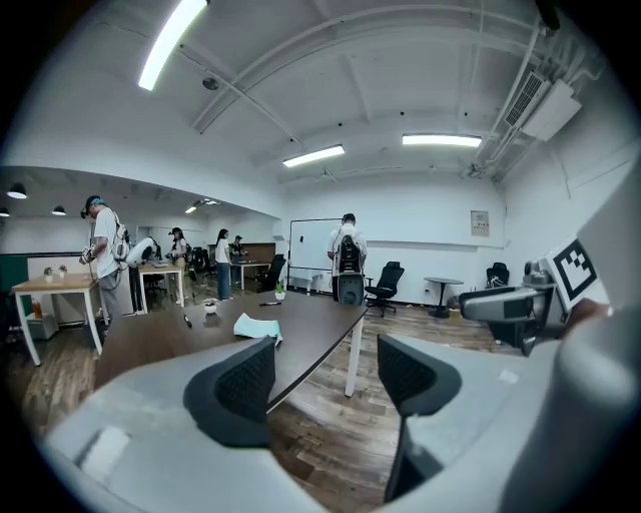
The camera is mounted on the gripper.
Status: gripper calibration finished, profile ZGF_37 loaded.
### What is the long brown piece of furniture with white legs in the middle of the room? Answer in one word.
Table

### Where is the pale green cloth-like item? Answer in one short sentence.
It is lying on top of the dark brown table.

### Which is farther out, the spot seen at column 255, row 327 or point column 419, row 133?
point column 419, row 133

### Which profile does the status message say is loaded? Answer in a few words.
Profile ZGF_37

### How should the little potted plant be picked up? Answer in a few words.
Grip the pot gently, keeping it upright.

